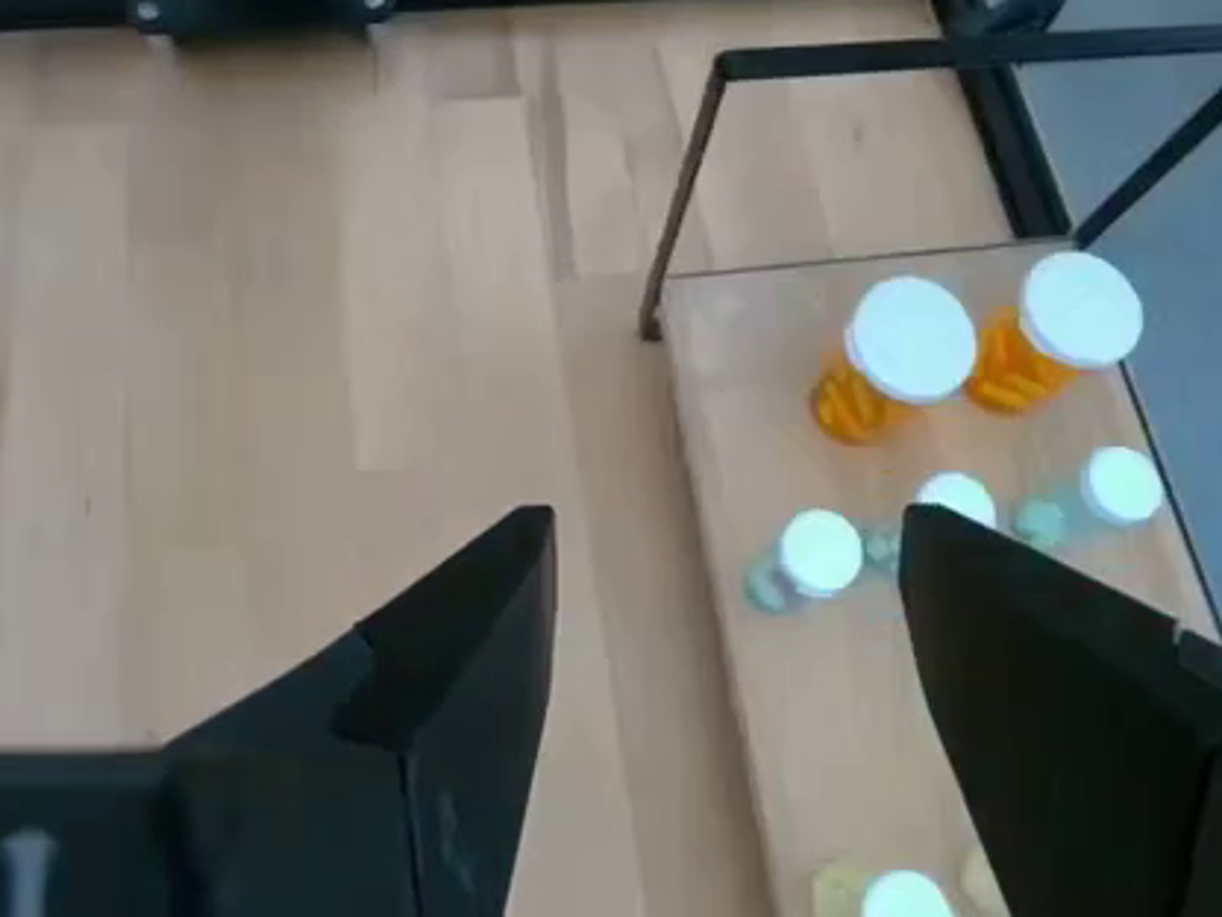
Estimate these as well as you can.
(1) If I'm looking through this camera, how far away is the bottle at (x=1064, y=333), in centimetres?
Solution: 34.1 centimetres
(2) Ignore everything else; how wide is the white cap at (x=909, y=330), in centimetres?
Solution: 4.6 centimetres
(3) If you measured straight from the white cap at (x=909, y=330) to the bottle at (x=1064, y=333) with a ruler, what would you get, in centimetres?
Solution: 6.0 centimetres
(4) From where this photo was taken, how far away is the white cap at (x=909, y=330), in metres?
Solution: 0.332 metres
